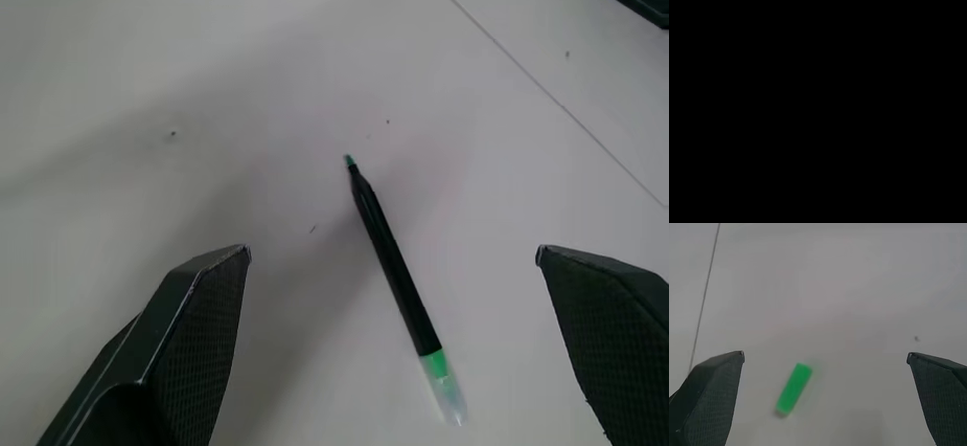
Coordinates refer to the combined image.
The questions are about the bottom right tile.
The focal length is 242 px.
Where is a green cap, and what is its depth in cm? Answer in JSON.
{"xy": [793, 387], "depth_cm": 15.0}
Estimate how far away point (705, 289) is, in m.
0.21
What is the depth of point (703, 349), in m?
0.18
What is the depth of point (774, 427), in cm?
14.0
